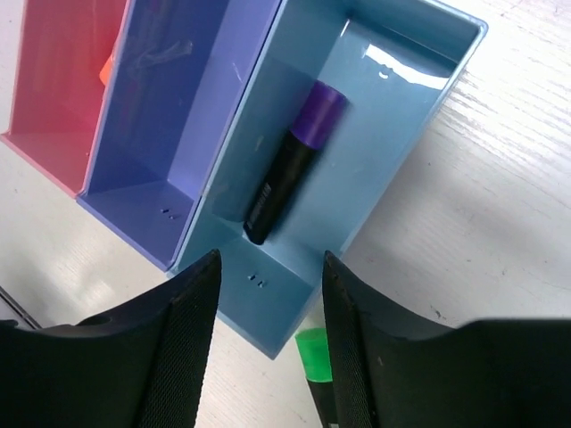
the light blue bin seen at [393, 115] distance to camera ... 7.7 in
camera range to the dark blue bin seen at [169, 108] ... 9.0 in
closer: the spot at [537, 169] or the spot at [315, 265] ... the spot at [537, 169]
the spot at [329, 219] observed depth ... 8.8 in
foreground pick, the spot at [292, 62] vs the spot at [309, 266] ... the spot at [292, 62]
